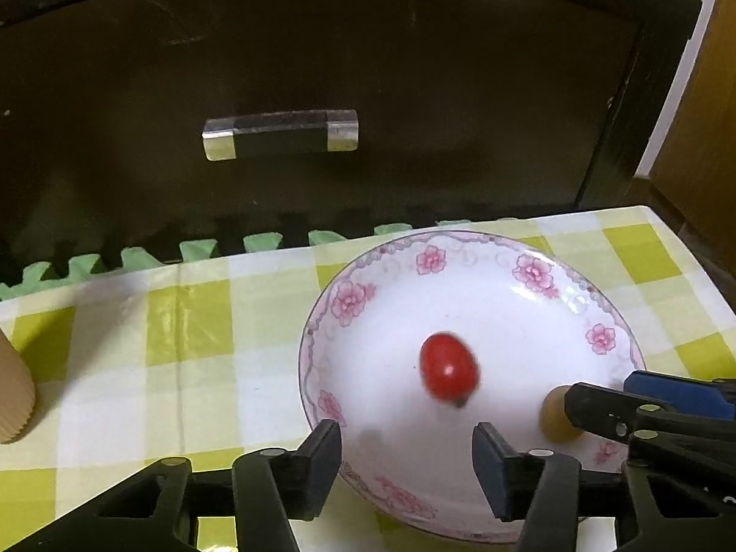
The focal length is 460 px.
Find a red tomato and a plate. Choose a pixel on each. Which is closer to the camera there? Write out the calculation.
Red tomato: at (449, 370), depth ≈ 22.7 cm
Plate: at (537, 326), depth ≈ 27.0 cm
Depths: 22.7 < 27.0
Closer to the camera: red tomato
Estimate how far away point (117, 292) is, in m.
0.255
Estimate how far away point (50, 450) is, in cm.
18.6
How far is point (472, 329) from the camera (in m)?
0.266
